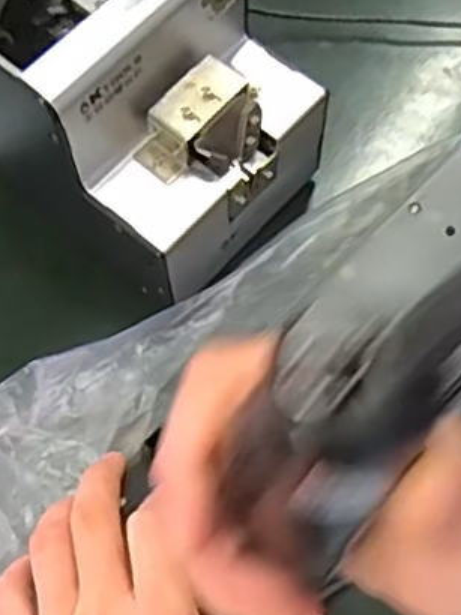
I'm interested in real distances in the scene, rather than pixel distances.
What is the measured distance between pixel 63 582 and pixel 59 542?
0.059 ft

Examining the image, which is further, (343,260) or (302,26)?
(302,26)

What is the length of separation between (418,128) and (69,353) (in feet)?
0.852

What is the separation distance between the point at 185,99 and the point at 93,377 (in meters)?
0.146

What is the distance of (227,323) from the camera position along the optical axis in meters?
0.444

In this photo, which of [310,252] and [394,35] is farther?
[394,35]

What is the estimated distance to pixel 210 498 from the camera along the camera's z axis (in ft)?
0.733

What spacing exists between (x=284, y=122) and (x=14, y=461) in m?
0.219

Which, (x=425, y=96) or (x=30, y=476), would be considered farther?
(x=425, y=96)

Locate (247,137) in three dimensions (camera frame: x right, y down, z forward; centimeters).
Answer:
(0.8, -8.5, 42.3)

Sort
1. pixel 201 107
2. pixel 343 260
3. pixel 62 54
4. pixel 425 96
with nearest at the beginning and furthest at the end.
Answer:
pixel 62 54 < pixel 201 107 < pixel 343 260 < pixel 425 96

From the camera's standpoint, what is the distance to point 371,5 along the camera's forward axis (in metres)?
0.559

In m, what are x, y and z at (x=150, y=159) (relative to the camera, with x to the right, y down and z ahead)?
(-0.040, -0.074, 0.420)

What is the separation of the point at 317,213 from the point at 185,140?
110 millimetres

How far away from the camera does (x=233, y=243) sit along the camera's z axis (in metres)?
0.461

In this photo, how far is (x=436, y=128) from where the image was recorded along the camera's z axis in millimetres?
532

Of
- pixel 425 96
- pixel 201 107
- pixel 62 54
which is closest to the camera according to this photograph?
pixel 62 54

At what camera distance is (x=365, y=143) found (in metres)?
0.537

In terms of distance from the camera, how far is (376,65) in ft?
1.791

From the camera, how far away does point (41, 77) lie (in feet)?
1.195

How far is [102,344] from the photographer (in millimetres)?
431

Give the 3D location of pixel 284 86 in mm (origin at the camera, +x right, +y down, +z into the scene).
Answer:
(27, -113, 438)
